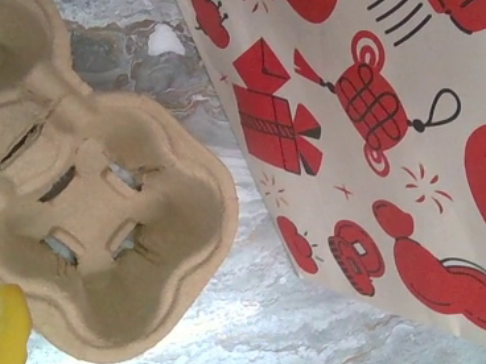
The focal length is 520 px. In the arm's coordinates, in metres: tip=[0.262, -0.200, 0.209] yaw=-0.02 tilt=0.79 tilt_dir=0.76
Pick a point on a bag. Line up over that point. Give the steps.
Bag: pixel (469, 62)
Going straight down, the gripper lands at: (55, 214)
Error right in the picture ≈ 0.089 m
Error up in the picture ≈ 0.058 m
Picture right, in the arm's axes = (cos(yaw), sin(yaw)) = (cos(-0.02), sin(-0.02)) = (1.000, -0.020)
Picture up, in the arm's axes = (-sin(yaw), cos(yaw)) = (0.020, 1.000)
Move = error right × picture right + error up × picture up = 0.089 × (1.000, -0.020) + 0.058 × (0.020, 1.000) = (0.090, 0.056) m
Target = tip + move = (0.262, -0.200) + (0.090, 0.056) = (0.352, -0.144) m
Length of the move = √(0.090² + 0.056²) = 0.106 m
Lined up before the move (within 0.02 m)? 0.106 ≥ 0.02, so no
